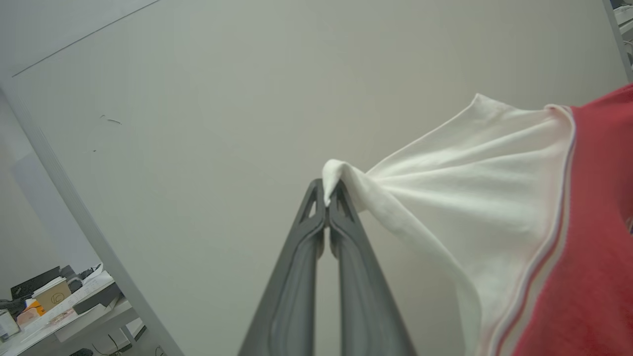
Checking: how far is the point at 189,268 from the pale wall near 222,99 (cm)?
It comes to 30.3 cm.
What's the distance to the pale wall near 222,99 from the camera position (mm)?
Looks like 388 mm.
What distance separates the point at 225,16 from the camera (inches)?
Roughly 14.7 in from the viewpoint.
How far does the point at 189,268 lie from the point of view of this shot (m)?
The depth is 0.427 m.
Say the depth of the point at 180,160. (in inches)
Roughly 15.5 in.
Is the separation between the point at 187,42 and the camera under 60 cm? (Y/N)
Y
